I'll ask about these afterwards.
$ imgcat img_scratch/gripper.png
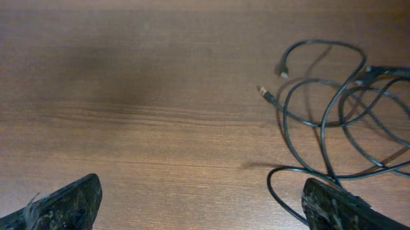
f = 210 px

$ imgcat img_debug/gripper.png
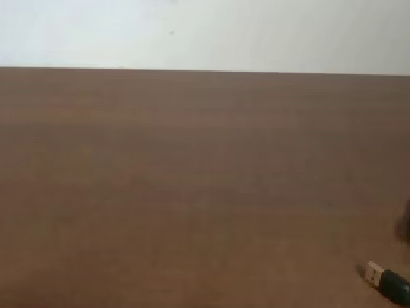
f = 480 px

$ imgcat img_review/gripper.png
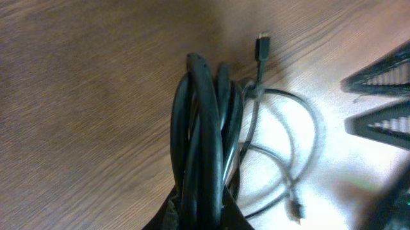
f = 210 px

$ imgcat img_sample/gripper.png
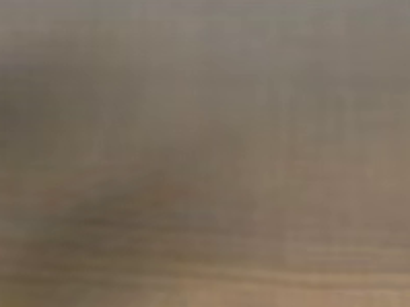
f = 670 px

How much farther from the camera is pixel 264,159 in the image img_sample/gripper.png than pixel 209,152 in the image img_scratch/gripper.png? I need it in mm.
72 mm
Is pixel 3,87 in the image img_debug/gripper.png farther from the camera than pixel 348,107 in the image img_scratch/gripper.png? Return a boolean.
true
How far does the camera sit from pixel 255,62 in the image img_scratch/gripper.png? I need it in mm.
approx. 418 mm
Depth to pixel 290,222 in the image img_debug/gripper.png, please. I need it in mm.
approx. 372 mm
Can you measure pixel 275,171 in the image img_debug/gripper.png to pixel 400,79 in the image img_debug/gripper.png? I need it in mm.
approx. 285 mm
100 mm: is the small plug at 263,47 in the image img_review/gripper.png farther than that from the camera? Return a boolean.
true
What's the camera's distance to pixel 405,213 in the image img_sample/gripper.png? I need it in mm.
approx. 388 mm
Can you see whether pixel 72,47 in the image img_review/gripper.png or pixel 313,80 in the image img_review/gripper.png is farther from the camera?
pixel 313,80 in the image img_review/gripper.png
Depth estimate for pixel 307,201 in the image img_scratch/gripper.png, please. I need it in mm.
approx. 92 mm
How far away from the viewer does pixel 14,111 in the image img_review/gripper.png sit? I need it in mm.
approx. 161 mm
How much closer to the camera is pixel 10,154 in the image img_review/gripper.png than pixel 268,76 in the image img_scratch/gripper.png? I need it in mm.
245 mm
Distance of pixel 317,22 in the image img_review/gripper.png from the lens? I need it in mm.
approx. 301 mm
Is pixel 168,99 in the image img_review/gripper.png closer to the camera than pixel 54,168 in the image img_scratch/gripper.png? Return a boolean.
true
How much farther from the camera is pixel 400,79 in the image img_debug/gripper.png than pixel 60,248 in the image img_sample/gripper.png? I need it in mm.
199 mm
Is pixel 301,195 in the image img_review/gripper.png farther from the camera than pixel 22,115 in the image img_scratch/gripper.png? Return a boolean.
false
